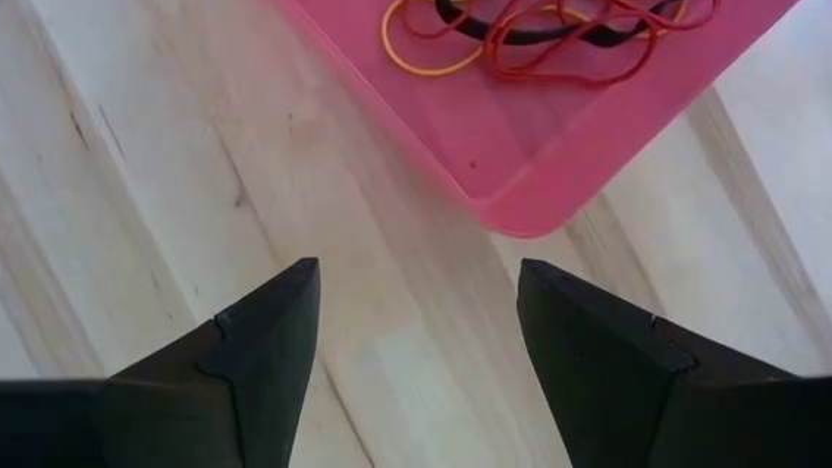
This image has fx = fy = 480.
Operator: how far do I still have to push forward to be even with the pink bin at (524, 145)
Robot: 12.0 centimeters
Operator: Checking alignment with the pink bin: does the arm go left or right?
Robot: right
